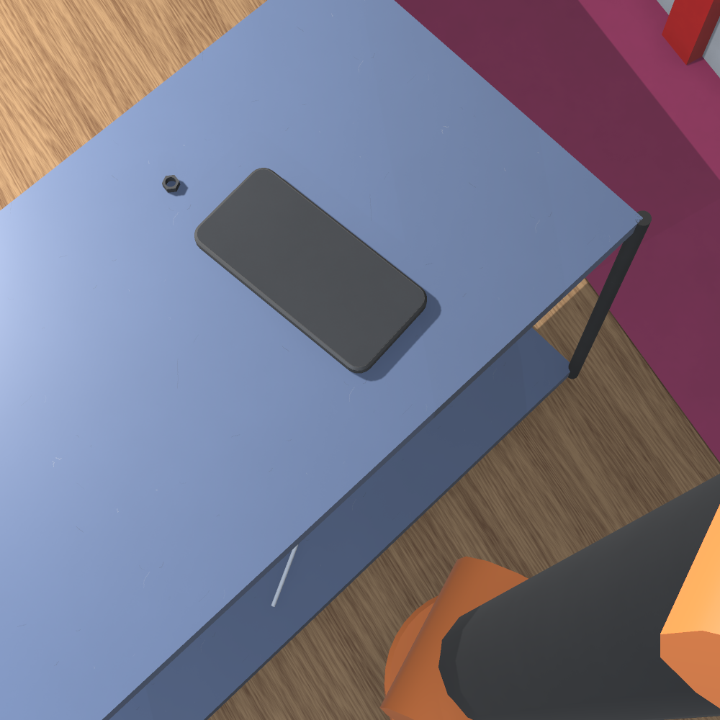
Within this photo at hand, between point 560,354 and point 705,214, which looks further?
point 705,214

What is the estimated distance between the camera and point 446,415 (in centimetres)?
106.2

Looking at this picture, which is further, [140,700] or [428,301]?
[140,700]

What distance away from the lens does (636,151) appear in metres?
1.956

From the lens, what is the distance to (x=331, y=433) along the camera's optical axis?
767 millimetres

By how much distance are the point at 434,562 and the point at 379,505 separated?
2.50 inches

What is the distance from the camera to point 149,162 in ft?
2.720

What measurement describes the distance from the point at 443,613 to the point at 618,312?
3.468 feet

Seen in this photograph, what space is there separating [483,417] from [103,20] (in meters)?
0.523

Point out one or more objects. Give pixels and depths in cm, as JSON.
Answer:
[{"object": "phone", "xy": [311, 269], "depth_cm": 79.4}]

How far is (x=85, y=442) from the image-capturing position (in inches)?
30.12

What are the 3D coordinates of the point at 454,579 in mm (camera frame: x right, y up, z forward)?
(66, -153, 899)

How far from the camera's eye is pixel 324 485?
2.479 feet

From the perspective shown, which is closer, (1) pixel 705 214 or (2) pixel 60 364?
(2) pixel 60 364

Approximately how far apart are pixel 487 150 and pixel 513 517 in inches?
13.48

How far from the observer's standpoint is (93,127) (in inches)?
46.15

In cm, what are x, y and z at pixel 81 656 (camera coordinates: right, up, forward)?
(-15.6, -16.6, 72.2)

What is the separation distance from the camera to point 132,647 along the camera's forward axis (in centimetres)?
72.4
